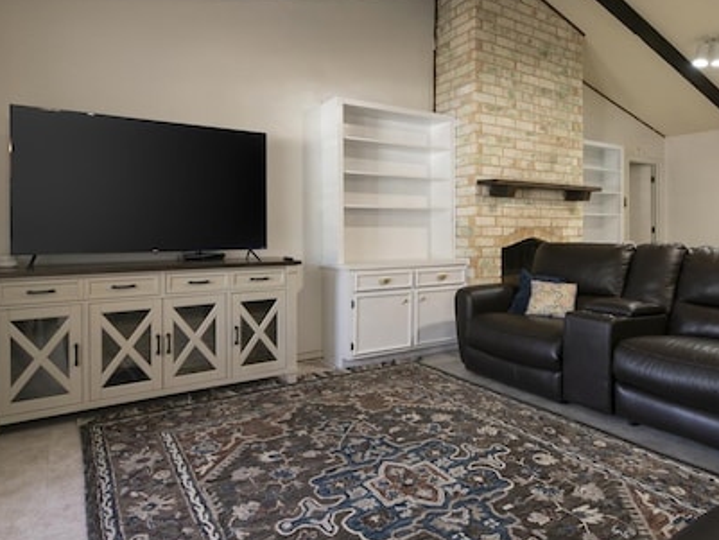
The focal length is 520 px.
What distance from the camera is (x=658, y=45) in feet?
15.3

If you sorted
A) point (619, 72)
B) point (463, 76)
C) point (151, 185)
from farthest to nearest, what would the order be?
point (619, 72)
point (463, 76)
point (151, 185)

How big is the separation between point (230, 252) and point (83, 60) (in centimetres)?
155

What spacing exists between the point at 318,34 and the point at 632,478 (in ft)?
12.1

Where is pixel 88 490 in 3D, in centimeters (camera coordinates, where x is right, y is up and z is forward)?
(-107, -87, 222)

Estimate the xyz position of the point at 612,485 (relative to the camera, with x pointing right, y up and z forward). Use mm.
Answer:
(1023, -861, 2091)

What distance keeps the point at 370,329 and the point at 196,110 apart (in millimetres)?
2026

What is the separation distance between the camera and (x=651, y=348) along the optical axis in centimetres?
255

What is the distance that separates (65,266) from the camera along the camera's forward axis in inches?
116

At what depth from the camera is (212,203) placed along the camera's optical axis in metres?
3.44

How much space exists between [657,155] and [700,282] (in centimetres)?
440

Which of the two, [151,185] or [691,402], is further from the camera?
[151,185]

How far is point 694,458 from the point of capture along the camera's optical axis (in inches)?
91.8

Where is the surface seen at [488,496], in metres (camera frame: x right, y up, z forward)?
(0.51, -0.87, 2.05)

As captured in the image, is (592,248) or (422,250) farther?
(422,250)

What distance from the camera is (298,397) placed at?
327 centimetres

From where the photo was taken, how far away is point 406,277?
13.4ft

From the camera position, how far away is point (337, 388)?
135 inches

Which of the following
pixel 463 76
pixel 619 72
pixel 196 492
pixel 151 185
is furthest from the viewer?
pixel 619 72

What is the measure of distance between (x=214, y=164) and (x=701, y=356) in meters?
2.97

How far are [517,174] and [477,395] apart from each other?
7.34 ft

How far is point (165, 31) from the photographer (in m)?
3.54

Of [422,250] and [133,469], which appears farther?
[422,250]
